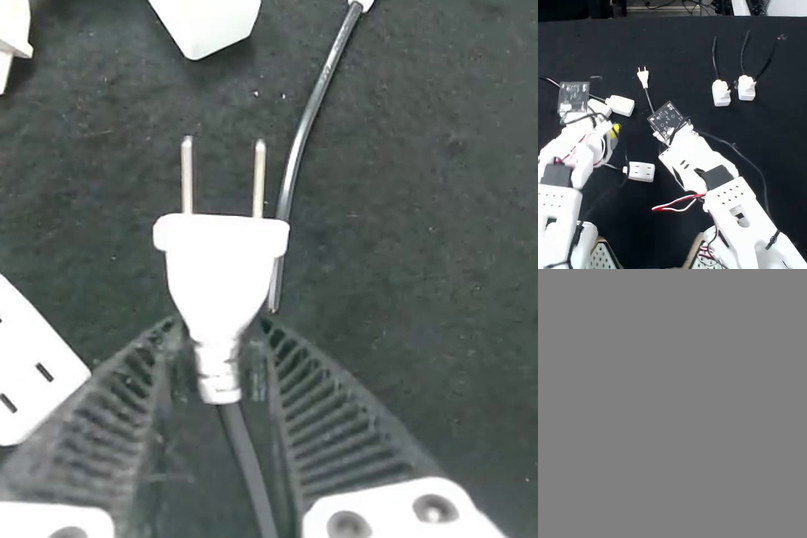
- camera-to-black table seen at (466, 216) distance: 212 millimetres
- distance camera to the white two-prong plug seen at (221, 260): 104 millimetres
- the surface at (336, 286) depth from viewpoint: 196 millimetres
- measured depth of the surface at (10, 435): 150 millimetres
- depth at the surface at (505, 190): 217 millimetres
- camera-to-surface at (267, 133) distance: 203 millimetres
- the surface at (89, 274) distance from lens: 181 millimetres
